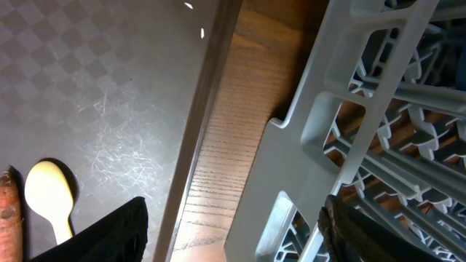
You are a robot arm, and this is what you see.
Q1. my fingertips and the pale yellow spoon: how far apart (cm)?
A1. 17.8cm

